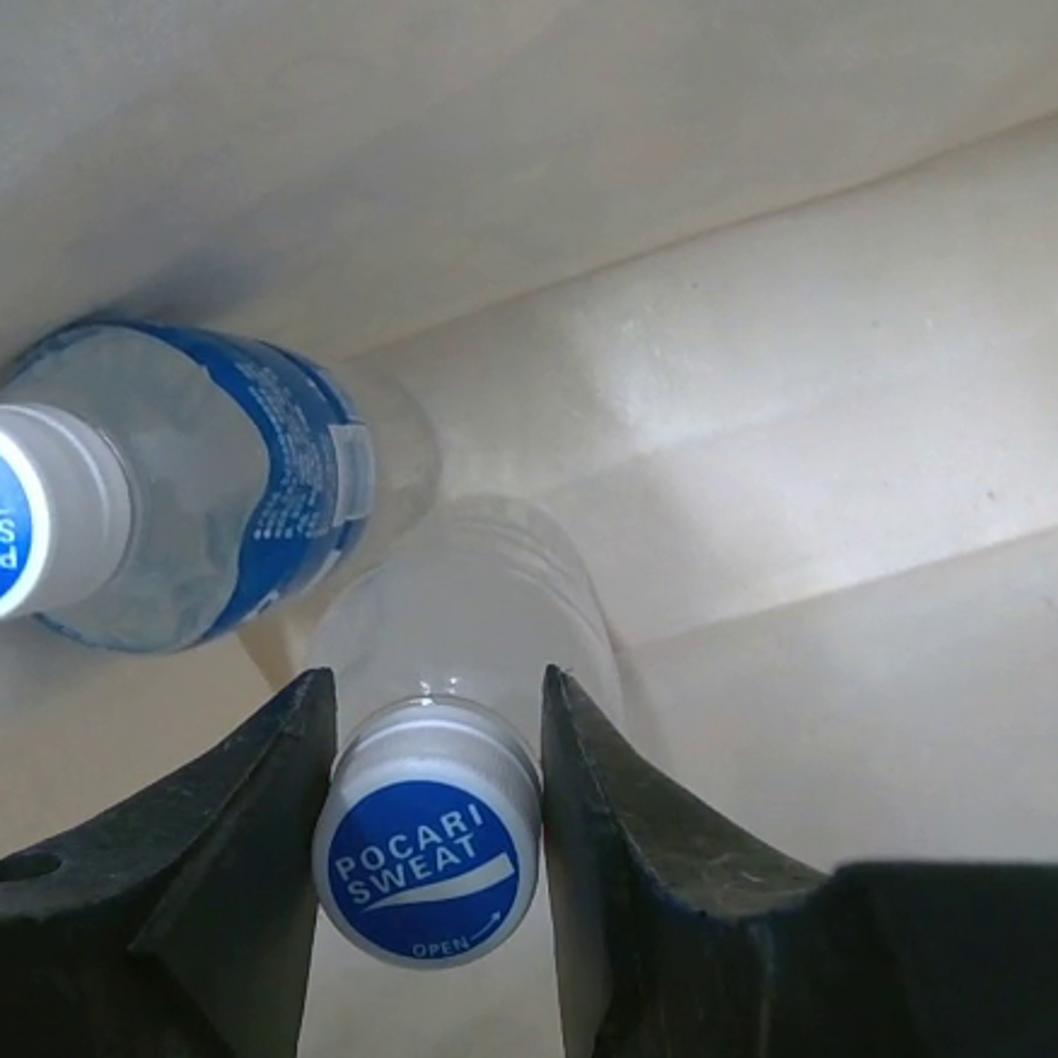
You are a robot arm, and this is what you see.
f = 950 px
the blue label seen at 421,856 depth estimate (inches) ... 4.7
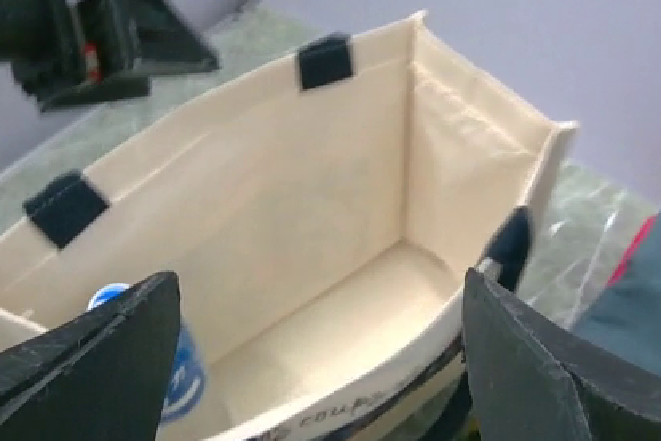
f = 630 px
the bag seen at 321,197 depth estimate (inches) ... 19.6
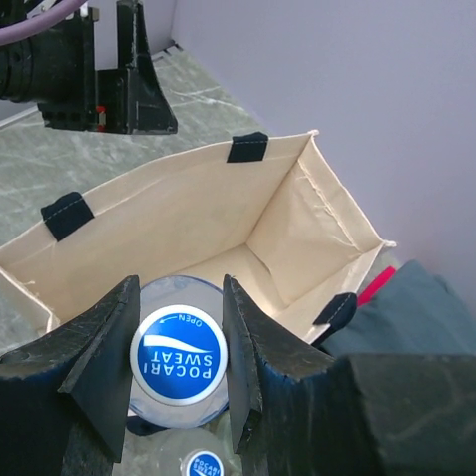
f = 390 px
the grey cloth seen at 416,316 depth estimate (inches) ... 21.5
